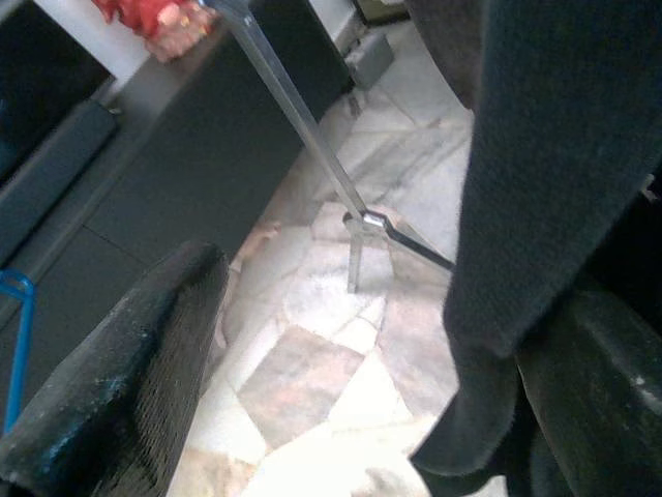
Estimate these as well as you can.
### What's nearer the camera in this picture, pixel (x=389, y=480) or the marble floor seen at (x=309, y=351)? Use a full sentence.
Pixel (x=389, y=480) and the marble floor seen at (x=309, y=351) differ in depth, and the closer of them is pixel (x=389, y=480).

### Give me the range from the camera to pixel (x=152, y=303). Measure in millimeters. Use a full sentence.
The camera is separated from pixel (x=152, y=303) by 68 millimeters.

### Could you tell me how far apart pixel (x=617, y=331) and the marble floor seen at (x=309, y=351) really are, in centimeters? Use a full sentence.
The Euclidean distance from pixel (x=617, y=331) to the marble floor seen at (x=309, y=351) measures 89.1 centimeters.

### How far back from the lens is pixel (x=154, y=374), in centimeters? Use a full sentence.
The distance from the camera to pixel (x=154, y=374) is 6.2 centimeters.

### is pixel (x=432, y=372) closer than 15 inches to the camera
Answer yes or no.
no

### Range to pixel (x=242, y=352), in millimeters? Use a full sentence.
Relative to the camera, pixel (x=242, y=352) sits at a depth of 1019 millimeters.

